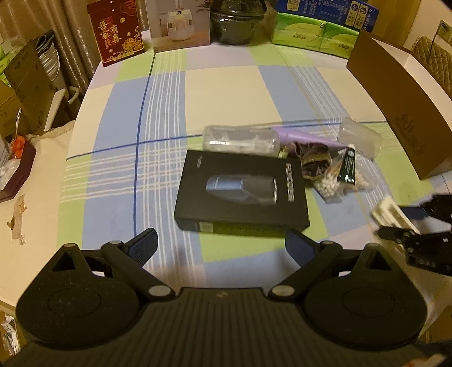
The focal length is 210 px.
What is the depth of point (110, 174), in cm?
25.9
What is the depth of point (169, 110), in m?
0.32
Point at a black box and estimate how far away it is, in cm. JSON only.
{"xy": [228, 192], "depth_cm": 20.2}
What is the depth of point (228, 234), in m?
0.22
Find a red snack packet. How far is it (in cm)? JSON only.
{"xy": [115, 24], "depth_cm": 30.9}
